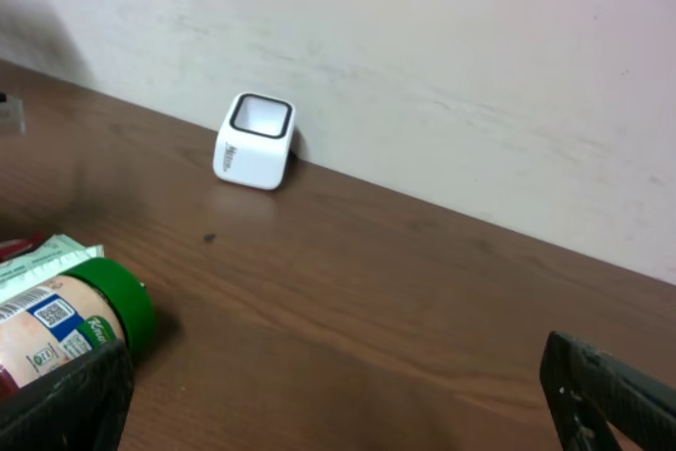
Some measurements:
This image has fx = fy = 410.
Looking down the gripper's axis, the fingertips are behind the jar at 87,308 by 109 millimeters.
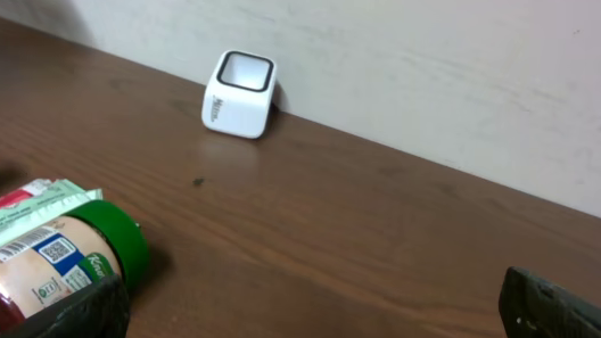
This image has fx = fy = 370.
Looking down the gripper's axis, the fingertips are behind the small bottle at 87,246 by 109 millimeters.
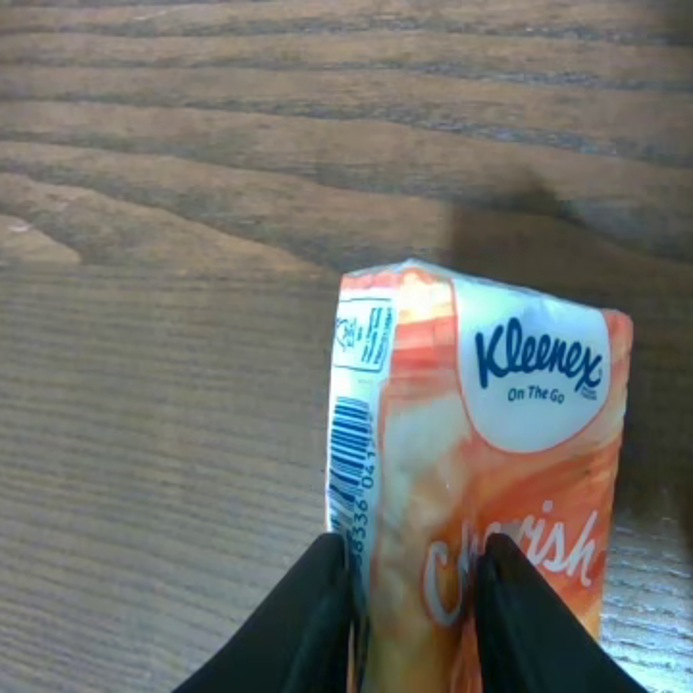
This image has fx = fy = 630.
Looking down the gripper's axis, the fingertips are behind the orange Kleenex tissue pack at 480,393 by 8 millimeters.
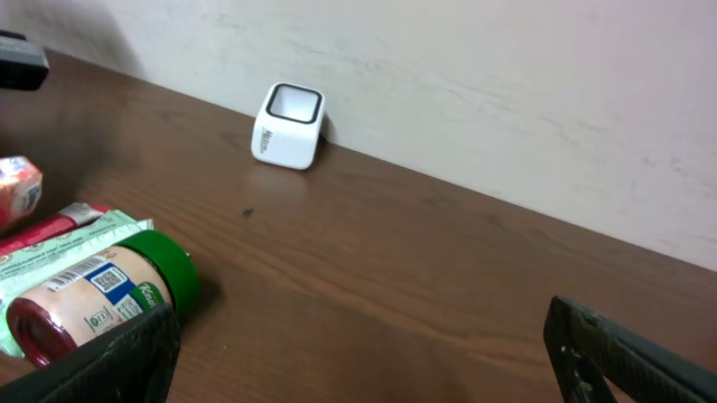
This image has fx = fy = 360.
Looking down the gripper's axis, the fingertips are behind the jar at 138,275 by 109 millimeters.
